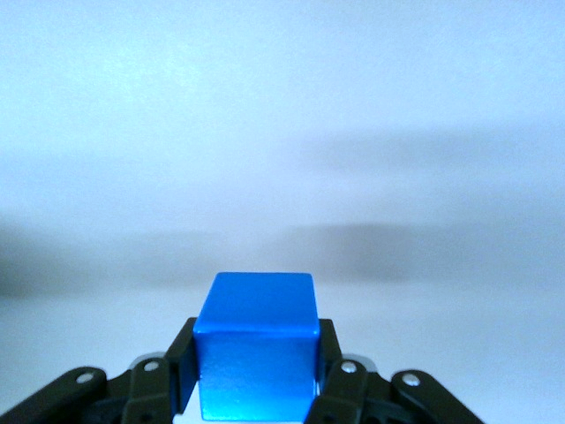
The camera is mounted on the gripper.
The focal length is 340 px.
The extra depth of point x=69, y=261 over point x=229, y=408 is 20cm.
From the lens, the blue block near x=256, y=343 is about 13cm away.
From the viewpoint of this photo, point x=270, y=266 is 33cm away.
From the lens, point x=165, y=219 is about 32cm away.
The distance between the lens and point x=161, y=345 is 37cm.
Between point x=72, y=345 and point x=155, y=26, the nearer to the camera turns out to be point x=155, y=26.
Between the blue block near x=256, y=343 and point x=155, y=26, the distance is 26cm.
